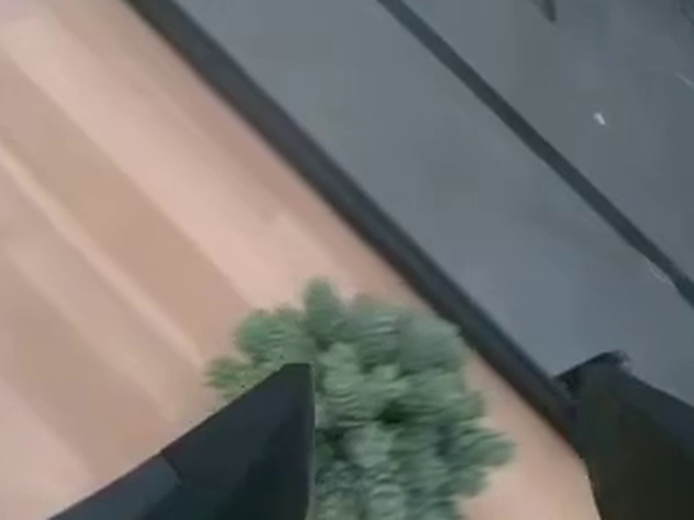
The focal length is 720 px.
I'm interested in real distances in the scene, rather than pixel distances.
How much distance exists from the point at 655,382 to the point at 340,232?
1.474m

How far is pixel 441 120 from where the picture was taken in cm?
183.2

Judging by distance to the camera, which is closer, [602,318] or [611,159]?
[602,318]

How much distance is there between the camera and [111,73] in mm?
504

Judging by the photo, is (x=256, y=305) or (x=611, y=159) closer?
(x=256, y=305)

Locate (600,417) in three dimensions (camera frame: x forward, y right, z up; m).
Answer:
(0.094, 0.034, -0.021)

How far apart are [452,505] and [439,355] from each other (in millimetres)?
75

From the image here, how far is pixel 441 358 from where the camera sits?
35.5 centimetres

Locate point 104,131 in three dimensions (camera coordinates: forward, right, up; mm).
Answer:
(483, -161, 86)

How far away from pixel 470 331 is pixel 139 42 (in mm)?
320

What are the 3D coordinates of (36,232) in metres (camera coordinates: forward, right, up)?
(0.434, -0.187, 0.016)

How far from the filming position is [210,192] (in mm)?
493

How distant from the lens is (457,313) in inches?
20.54

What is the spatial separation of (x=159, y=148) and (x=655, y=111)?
206.6 cm

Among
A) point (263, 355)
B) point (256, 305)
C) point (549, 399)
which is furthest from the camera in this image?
point (549, 399)

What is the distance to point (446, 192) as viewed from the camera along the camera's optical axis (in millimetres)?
1736

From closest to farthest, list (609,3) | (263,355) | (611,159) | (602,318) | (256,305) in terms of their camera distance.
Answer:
(263,355) < (256,305) < (602,318) < (611,159) < (609,3)

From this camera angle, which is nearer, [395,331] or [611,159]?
[395,331]

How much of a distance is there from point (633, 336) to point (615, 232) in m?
0.296

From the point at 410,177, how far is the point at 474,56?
0.500 m

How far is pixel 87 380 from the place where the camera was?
407mm

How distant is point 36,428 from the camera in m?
0.386

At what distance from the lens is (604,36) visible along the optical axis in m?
2.270
